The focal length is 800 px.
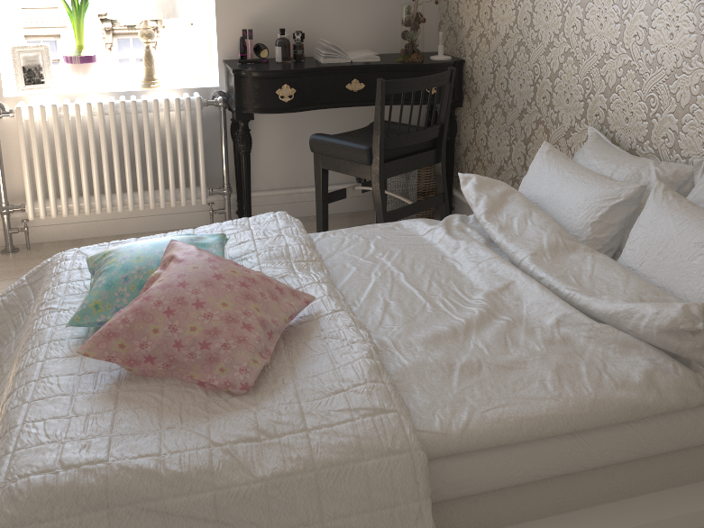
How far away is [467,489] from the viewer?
1.51 metres

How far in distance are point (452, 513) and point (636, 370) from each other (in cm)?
47

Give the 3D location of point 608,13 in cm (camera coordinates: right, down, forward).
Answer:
(85, -82, 253)

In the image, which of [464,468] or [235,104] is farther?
[235,104]

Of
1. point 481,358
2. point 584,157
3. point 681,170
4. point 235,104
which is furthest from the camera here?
point 235,104

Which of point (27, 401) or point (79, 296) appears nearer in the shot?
point (27, 401)

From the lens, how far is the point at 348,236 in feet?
7.92

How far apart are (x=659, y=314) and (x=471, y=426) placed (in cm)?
46

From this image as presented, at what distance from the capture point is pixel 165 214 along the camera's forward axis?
3915 millimetres

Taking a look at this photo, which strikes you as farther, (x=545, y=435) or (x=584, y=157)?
(x=584, y=157)

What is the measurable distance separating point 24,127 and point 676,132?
269 cm

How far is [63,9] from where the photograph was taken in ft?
12.1

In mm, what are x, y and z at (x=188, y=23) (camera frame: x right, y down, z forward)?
(-814, -1190, 3869)

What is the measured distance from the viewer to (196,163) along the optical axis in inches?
153

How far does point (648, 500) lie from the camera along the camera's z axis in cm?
159

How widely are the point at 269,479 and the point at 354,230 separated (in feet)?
3.99

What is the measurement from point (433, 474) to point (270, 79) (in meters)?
2.31

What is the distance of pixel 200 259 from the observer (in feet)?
5.64

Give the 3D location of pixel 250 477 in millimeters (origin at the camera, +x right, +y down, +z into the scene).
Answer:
(-163, 339, 1340)

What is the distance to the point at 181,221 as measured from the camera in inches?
155

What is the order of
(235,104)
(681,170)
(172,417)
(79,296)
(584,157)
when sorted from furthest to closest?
(235,104), (584,157), (681,170), (79,296), (172,417)

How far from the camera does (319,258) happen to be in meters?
2.10

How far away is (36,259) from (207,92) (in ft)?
3.53
